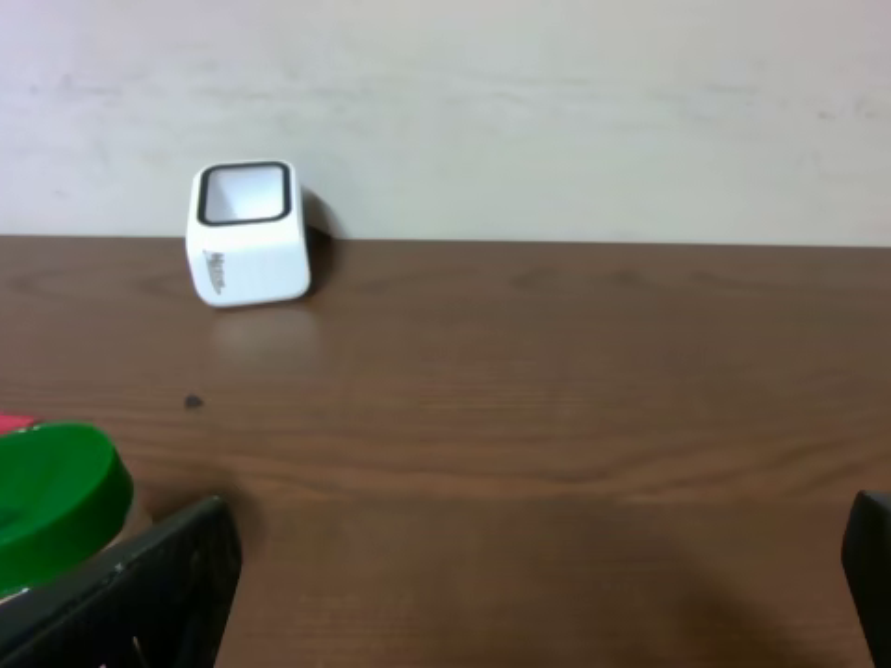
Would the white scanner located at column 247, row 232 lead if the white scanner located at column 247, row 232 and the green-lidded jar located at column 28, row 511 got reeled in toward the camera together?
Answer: no
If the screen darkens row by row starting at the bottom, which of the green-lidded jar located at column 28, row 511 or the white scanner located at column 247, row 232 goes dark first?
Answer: the green-lidded jar
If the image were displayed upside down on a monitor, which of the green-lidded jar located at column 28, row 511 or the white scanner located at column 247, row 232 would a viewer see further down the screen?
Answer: the white scanner
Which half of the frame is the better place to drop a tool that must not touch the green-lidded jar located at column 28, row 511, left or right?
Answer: right
